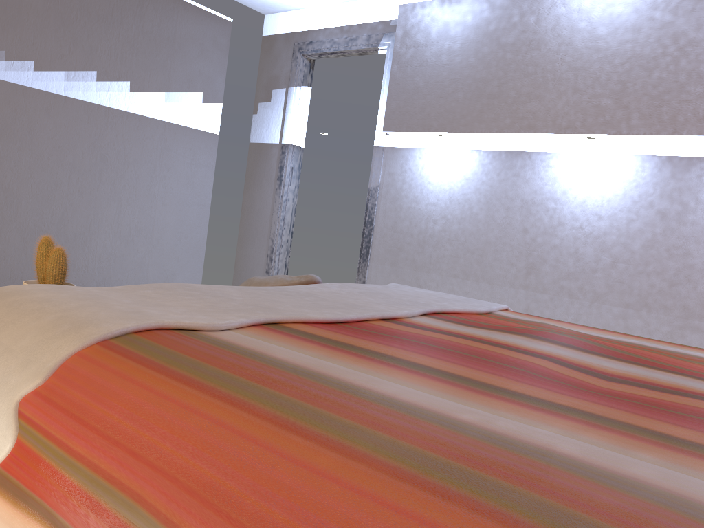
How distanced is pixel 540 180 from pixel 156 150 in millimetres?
2727

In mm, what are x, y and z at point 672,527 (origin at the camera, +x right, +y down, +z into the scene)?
(303, 249, 576)

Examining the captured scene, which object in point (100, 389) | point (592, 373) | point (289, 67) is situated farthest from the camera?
point (289, 67)

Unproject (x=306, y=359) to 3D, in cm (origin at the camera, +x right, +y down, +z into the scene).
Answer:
(-8, 17, 106)

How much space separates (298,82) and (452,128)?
5.43ft

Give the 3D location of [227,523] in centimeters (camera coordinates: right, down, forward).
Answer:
(-13, 28, 66)

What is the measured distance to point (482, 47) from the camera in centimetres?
363

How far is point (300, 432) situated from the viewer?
74 centimetres

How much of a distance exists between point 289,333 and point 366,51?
366cm

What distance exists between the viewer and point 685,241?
313 cm

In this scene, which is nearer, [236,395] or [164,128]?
[236,395]

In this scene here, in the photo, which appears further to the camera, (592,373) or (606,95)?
(606,95)

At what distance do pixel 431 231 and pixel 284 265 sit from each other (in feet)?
4.81

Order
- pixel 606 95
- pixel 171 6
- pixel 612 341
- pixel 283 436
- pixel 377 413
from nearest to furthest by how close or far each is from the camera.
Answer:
1. pixel 283 436
2. pixel 377 413
3. pixel 612 341
4. pixel 606 95
5. pixel 171 6

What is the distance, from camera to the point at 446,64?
12.4ft

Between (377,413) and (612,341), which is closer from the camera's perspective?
(377,413)

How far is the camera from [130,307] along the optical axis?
124cm

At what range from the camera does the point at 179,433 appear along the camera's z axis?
791 millimetres

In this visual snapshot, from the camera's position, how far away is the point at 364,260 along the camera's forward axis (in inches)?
173

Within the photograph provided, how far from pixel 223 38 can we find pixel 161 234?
1.63m

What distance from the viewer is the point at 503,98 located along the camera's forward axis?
11.6 ft

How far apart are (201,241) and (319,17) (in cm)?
200

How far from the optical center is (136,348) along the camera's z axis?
101cm
